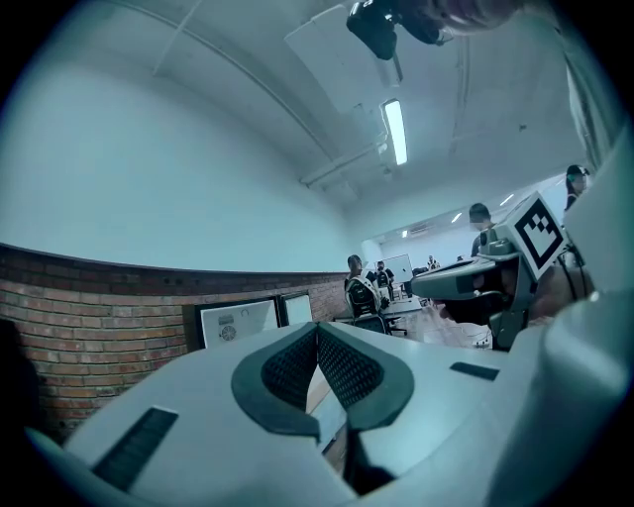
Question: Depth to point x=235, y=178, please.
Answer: 1.09 metres

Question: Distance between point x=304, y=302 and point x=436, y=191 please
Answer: 3.36 metres

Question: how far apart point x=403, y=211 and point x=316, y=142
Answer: 2.25 metres

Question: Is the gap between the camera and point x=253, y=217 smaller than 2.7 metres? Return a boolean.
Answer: true

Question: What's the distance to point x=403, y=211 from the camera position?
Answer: 2.88 metres

